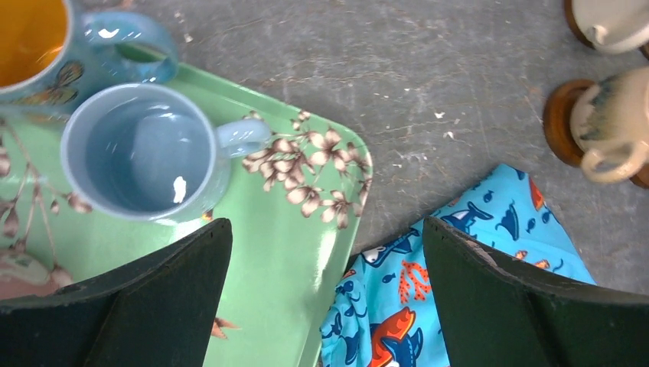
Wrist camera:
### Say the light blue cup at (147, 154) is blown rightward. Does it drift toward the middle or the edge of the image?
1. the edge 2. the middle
2

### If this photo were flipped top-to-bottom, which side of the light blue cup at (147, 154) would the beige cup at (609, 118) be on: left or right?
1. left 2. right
2

